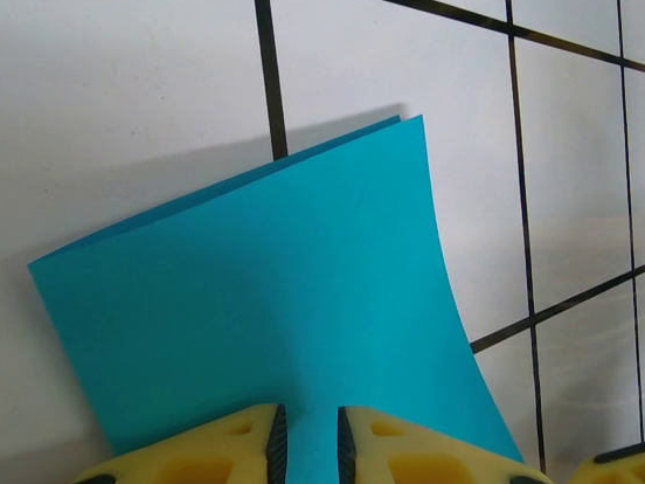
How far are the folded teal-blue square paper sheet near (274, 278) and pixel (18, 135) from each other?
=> Going straight from the folded teal-blue square paper sheet near (274, 278) to pixel (18, 135) covers 5 cm.
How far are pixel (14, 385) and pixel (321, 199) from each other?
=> Going straight from pixel (14, 385) to pixel (321, 199) covers 7 cm.
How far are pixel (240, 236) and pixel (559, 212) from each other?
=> Going straight from pixel (240, 236) to pixel (559, 212) covers 14 cm.
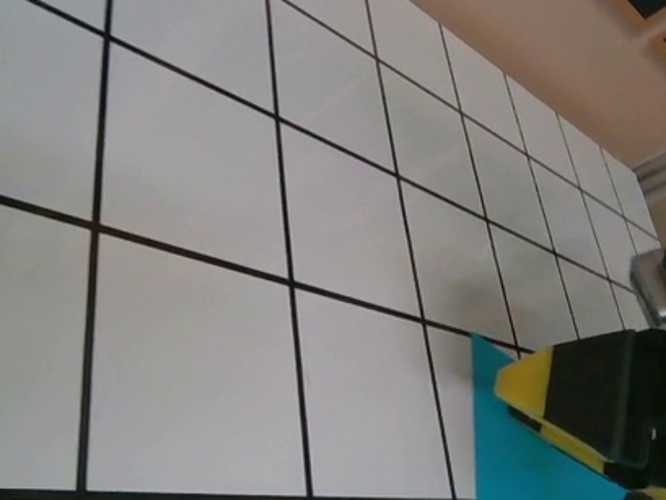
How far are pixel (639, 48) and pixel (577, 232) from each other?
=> Going straight from pixel (639, 48) to pixel (577, 232) covers 21 cm.
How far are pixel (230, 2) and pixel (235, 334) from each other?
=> Going straight from pixel (230, 2) to pixel (235, 334) covers 20 cm.
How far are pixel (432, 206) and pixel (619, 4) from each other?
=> Going straight from pixel (432, 206) to pixel (619, 4) covers 33 cm.
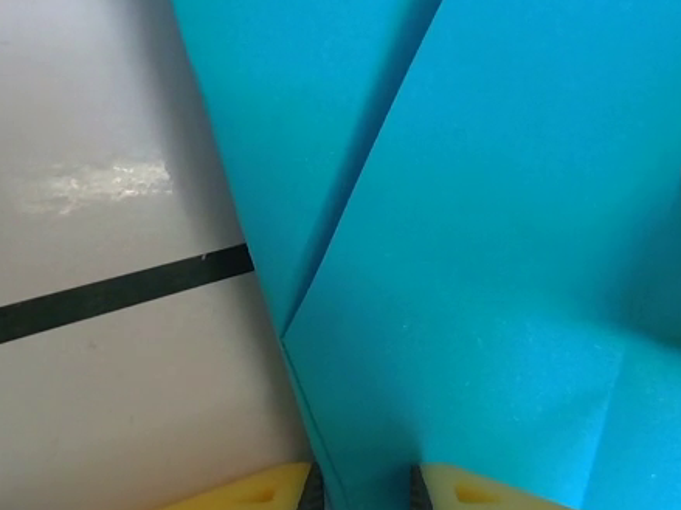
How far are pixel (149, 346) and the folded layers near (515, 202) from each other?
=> Going straight from pixel (149, 346) to the folded layers near (515, 202) covers 6 cm.
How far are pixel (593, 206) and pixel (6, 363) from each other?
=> Going straight from pixel (593, 206) to pixel (6, 363) covers 9 cm.
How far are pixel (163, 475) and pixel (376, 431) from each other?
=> Going straight from pixel (163, 475) to pixel (376, 431) covers 3 cm.
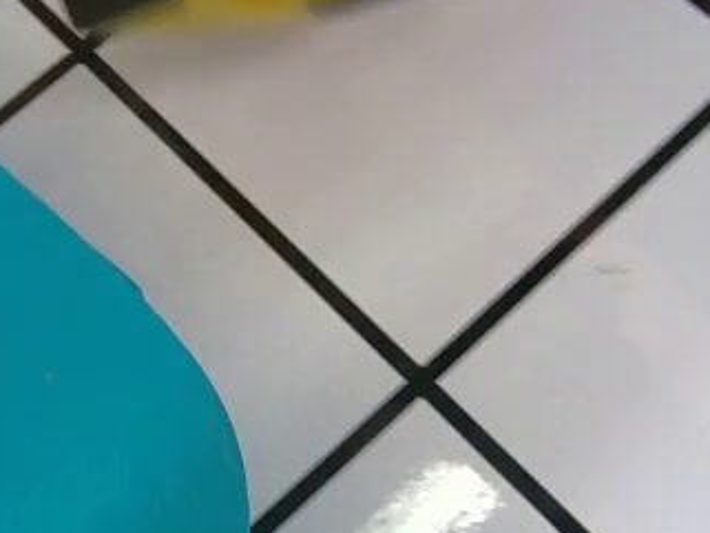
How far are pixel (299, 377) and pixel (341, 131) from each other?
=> Going straight from pixel (299, 377) to pixel (341, 131) covers 5 cm.
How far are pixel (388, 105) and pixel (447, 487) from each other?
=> Going straight from pixel (388, 105) to pixel (447, 487) covers 8 cm.
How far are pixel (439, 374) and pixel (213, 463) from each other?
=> Going straight from pixel (439, 374) to pixel (213, 463) covers 4 cm.
